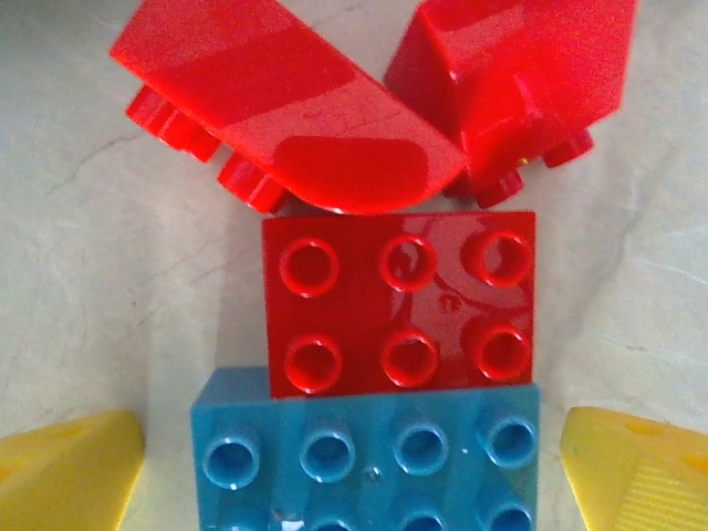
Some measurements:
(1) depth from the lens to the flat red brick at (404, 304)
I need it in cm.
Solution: 7.4 cm
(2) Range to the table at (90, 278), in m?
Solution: 0.089 m
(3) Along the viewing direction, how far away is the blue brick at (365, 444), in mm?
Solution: 76 mm
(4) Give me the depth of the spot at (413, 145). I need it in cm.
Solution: 6.0 cm
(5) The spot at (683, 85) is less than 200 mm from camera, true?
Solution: yes
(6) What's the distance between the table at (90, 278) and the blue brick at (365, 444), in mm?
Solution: 65 mm
